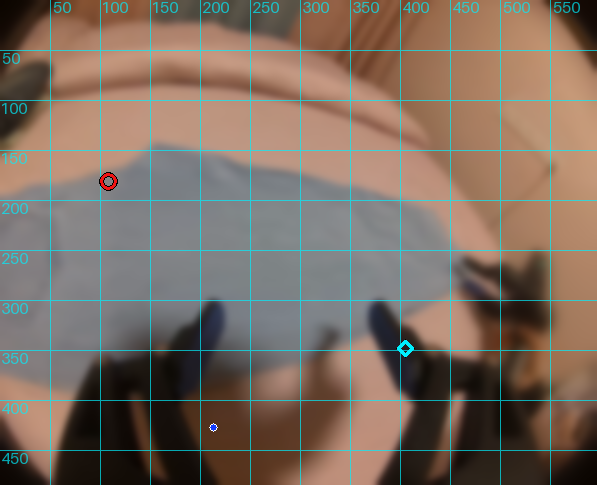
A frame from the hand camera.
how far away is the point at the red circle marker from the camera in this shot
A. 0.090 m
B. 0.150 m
B

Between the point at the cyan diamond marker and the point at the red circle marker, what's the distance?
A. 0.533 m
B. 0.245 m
B

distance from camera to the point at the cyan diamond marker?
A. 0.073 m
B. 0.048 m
A

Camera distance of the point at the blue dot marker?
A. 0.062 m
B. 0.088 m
B

